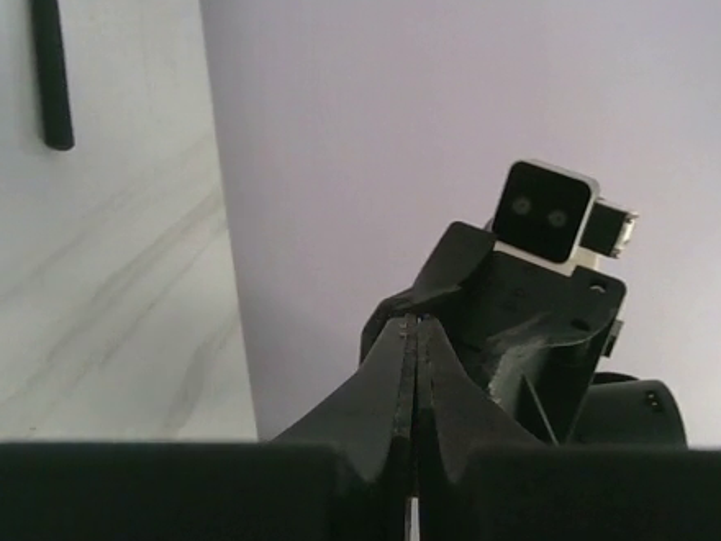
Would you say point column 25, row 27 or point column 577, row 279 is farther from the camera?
point column 25, row 27

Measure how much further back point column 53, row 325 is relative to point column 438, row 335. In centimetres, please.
about 29.6 centimeters

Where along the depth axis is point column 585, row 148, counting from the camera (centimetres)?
about 74.6 centimeters

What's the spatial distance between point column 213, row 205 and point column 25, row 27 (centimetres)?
about 32.3 centimeters

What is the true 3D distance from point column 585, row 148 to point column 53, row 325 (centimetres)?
about 59.3 centimeters

